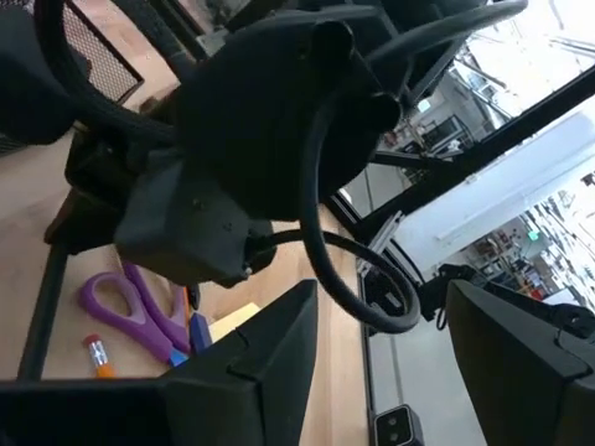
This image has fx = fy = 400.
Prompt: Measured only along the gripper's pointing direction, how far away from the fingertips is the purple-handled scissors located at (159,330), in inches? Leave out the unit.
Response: 5.9

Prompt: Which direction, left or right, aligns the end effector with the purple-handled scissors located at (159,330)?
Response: left

